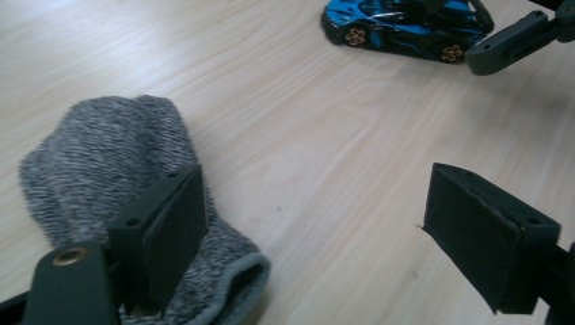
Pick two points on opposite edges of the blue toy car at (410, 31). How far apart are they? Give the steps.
Real size ≈ 14.1 cm
Edge pixels: (326, 31), (490, 31)
Apparent size = 490 − 326 = 164 px
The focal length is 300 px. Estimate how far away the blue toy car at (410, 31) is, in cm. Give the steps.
Distance from the camera = focal length × real size ÷ apparent size = 300 × 14.1 ÷ 164 = 25.8 cm
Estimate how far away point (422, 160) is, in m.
0.210
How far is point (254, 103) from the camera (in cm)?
22.6
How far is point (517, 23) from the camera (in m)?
0.173
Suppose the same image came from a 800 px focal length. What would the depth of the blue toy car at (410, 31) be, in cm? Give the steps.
Distance from the camera = focal length × real size ÷ apparent size = 800 × 14.1 ÷ 164 = 68.8 cm
